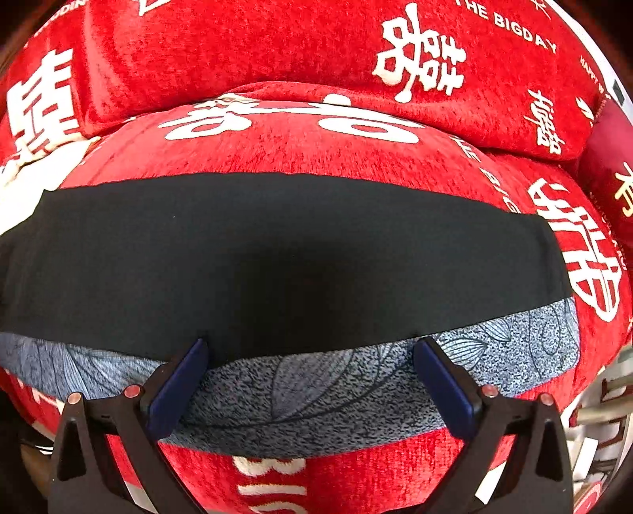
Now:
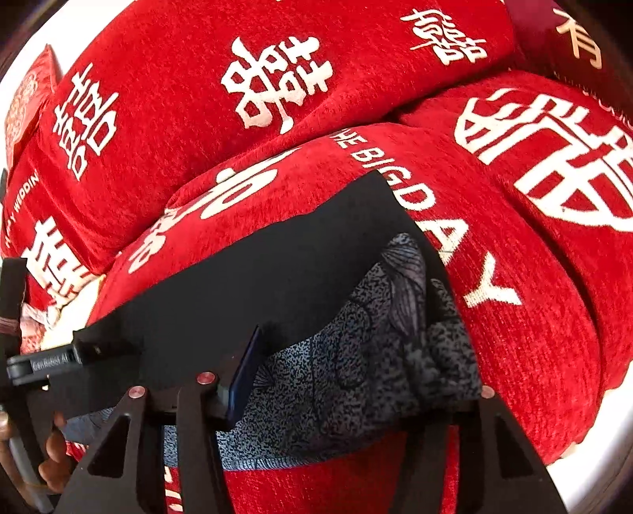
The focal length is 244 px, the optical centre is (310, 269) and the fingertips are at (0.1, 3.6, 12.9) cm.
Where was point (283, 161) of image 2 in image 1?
[417, 131]
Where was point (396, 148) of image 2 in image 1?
[506, 185]
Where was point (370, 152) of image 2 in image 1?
[490, 175]
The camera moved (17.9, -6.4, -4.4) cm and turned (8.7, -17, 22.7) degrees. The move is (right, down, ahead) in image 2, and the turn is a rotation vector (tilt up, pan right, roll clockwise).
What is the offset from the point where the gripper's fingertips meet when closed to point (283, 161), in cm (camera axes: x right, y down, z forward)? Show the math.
In image 1: (417, 131)
Lens distortion: too large to triangulate
Estimated depth ≈ 29.7 cm
Right of the camera ≈ -3.5 cm
Down from the camera ≈ -14.1 cm
Offset = (right, down, depth) - fingertips = (-3.5, -14.1, 29.7) - (0.1, 3.6, 12.9) = (-3.6, -17.7, 16.8) cm
Between the fingers? no
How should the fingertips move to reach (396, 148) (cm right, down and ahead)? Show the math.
In image 1: (506, 185)
Lens distortion: too large to triangulate
Estimated depth ≈ 22.3 cm
Right of the camera ≈ 9.1 cm
Down from the camera ≈ -12.8 cm
Offset = (right, down, depth) - fingertips = (9.1, -12.8, 22.3) - (0.1, 3.6, 12.9) = (9.0, -16.4, 9.4) cm
Between the fingers? no
